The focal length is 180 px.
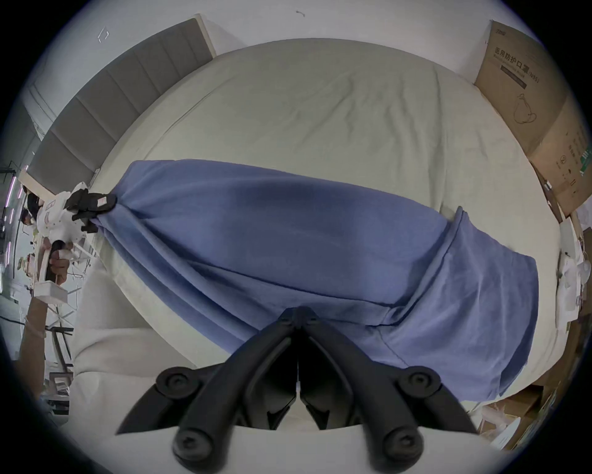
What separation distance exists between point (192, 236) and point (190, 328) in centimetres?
9.4

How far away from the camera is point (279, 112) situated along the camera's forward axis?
0.708ft

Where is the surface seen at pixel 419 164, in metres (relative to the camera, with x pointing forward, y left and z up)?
(0.157, -0.142, 0.084)

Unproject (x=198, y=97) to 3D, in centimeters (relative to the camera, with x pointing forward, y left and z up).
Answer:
(30.7, 25.1, 35.8)

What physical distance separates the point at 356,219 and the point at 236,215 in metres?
0.112

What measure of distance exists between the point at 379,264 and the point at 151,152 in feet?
1.409

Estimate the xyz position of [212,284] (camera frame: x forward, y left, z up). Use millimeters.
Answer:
(145, 76, -43)

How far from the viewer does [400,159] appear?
162 mm

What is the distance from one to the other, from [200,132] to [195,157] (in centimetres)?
6.6

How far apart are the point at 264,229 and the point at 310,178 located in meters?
0.067

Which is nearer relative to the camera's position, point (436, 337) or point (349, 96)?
point (436, 337)

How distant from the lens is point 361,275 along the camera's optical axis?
12.9 centimetres

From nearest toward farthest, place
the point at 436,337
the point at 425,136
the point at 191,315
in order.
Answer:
the point at 436,337, the point at 191,315, the point at 425,136

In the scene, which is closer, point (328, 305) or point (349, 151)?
point (328, 305)

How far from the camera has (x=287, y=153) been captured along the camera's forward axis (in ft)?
0.602

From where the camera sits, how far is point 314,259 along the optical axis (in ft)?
0.466

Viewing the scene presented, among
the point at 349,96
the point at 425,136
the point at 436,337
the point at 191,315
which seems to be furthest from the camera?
the point at 349,96

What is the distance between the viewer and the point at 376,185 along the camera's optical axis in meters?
0.155

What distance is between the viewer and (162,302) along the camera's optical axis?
0.150 metres

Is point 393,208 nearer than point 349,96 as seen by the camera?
Yes

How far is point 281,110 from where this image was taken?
21.8 centimetres

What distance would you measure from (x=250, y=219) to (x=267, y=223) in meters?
0.018

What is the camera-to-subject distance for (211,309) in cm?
14.0
